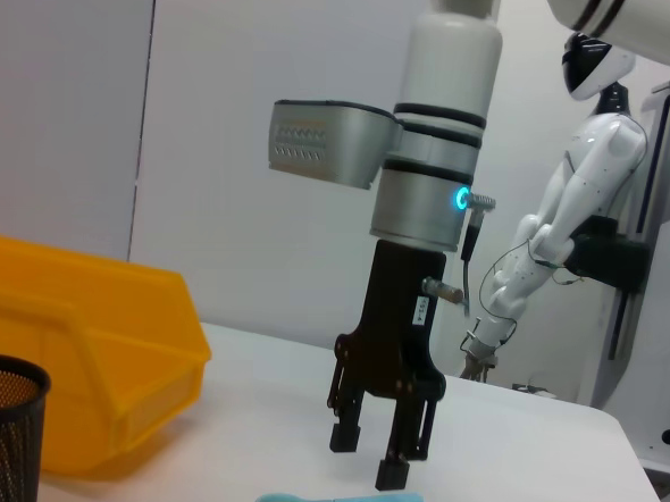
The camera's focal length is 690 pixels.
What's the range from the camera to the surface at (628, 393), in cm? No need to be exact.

191 centimeters, roughly.

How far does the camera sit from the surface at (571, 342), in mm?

Close to 2422 millimeters.

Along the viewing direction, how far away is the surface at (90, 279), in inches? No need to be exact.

The depth is 22 inches.

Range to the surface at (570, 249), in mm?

It's 1834 millimeters away.

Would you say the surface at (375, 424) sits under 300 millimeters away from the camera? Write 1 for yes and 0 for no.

0

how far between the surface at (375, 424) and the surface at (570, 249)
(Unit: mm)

1351 millimeters or so.

